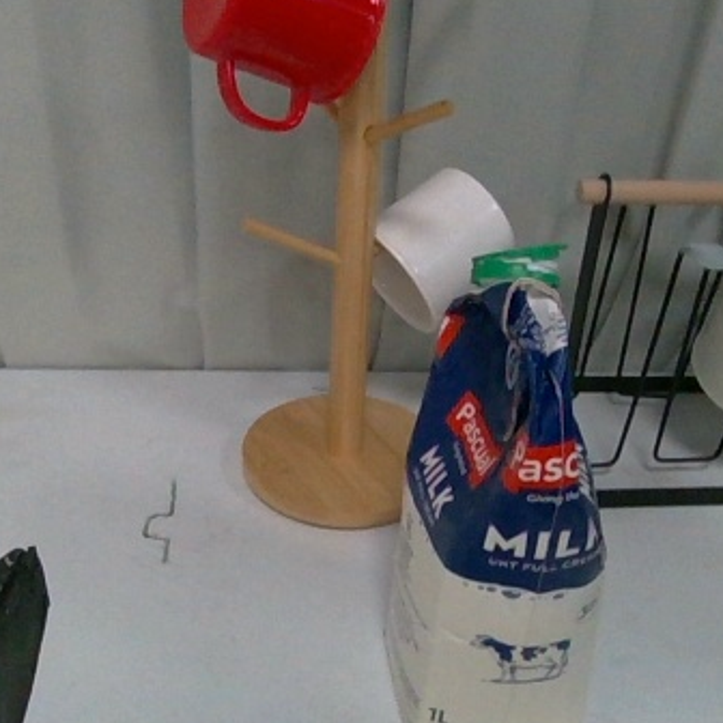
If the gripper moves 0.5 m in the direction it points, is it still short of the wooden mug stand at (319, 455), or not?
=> No
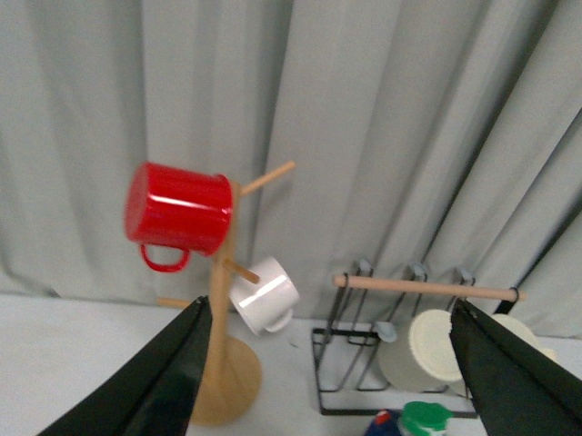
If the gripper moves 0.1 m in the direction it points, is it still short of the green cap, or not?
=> No
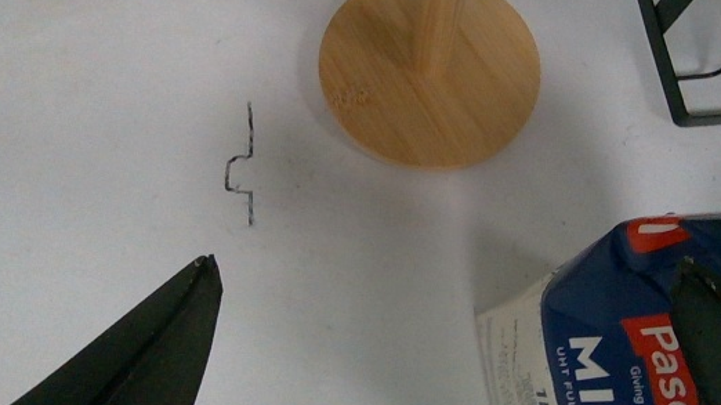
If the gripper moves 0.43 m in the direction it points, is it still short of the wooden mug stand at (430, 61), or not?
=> No
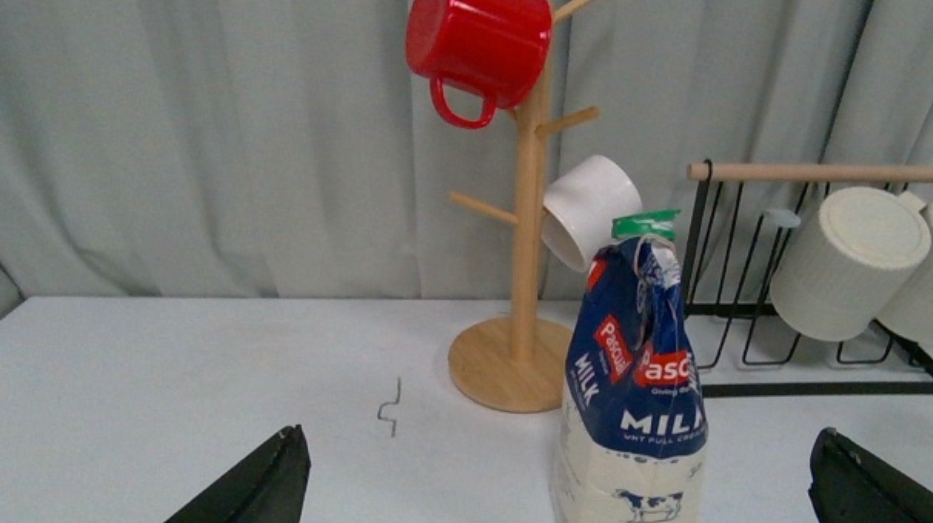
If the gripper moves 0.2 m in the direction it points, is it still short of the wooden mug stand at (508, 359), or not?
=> Yes
